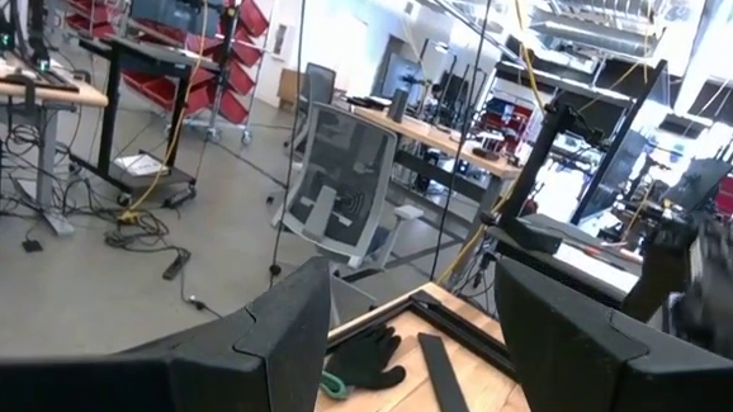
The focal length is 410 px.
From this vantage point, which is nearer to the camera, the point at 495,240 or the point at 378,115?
the point at 495,240

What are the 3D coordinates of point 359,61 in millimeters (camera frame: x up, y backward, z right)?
(1778, -5077, -81)

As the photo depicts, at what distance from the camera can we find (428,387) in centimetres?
70.6

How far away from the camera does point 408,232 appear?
3634 mm

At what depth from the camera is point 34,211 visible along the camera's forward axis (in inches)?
91.69

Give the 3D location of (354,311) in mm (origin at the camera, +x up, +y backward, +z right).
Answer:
(-588, -2295, -65)

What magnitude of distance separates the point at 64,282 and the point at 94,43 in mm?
1452

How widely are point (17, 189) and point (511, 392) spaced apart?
282.3cm

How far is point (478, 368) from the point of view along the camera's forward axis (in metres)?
0.796

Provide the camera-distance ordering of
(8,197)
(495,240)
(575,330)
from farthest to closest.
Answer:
1. (8,197)
2. (495,240)
3. (575,330)

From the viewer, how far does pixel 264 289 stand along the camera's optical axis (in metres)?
2.316

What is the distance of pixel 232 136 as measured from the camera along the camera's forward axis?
4899 mm

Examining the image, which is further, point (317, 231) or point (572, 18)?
point (572, 18)

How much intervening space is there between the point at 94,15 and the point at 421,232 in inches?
135.25

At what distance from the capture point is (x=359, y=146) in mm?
1866

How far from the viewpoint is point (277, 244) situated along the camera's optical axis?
2.813 metres

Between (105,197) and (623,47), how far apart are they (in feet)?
16.425

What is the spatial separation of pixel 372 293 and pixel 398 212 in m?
0.819

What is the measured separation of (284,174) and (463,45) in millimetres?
2680

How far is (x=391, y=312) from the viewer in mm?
868

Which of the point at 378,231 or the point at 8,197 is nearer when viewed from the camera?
the point at 378,231

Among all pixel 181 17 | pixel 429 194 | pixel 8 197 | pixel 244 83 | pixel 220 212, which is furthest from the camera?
pixel 244 83

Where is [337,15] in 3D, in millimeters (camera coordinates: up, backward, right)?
(2280, -4947, -338)
